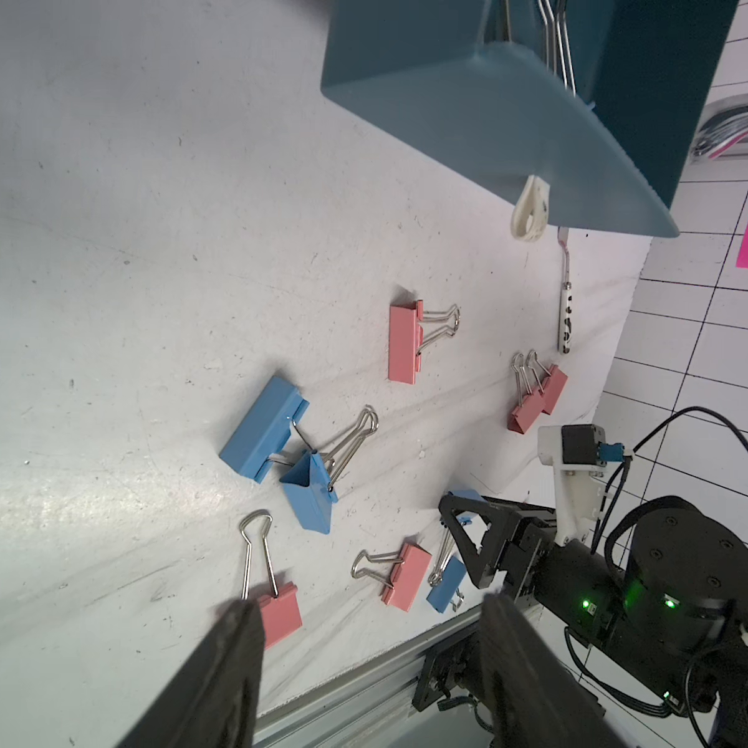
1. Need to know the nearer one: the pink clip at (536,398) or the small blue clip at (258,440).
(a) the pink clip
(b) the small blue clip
(b)
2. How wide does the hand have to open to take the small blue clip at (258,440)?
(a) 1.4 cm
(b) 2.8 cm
(b)
